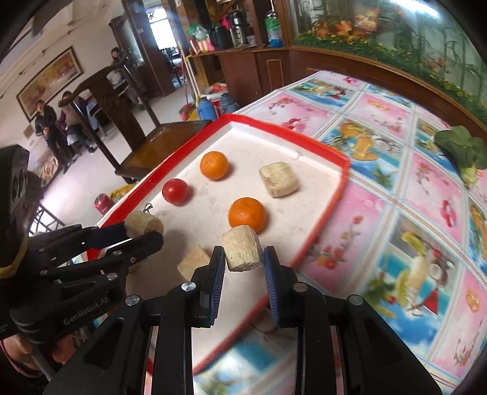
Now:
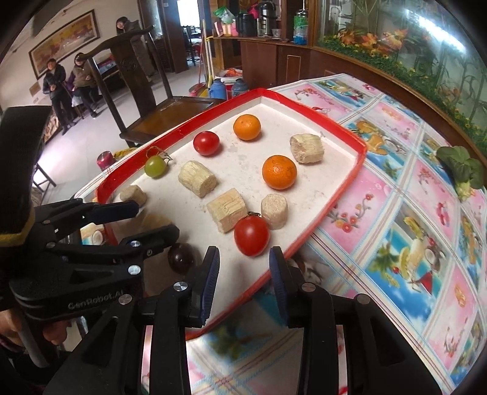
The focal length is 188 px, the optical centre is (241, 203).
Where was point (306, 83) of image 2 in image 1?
[280, 92]
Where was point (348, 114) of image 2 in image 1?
[329, 119]
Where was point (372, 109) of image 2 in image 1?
[357, 105]
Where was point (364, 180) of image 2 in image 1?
[351, 199]
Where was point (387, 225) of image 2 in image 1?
[381, 249]
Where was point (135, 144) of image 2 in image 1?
[132, 179]
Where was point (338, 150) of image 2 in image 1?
[319, 169]
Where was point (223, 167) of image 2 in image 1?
[194, 214]
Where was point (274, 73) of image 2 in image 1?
[257, 81]
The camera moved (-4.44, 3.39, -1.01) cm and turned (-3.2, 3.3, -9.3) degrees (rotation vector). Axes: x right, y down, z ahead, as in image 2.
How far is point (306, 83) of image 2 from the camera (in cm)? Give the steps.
Match in image 1: (280, 92)
Lens distortion: too large to triangulate
Depth ≈ 34.3 cm
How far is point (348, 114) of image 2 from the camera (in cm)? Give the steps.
Match in image 1: (329, 119)
Lens distortion: too large to triangulate
Depth ≈ 28.9 cm
